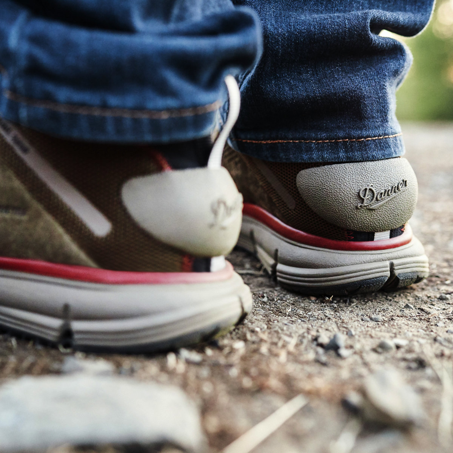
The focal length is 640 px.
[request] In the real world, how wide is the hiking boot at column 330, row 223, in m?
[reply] 0.093 metres
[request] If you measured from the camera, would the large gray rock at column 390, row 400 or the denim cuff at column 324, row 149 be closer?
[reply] the large gray rock
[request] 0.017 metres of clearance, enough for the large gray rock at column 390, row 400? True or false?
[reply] false
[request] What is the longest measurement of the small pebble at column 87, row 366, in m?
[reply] 0.028 metres
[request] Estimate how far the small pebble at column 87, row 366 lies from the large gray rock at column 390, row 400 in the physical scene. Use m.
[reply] 0.154 metres
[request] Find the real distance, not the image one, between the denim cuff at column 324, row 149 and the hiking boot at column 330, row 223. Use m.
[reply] 0.051 metres
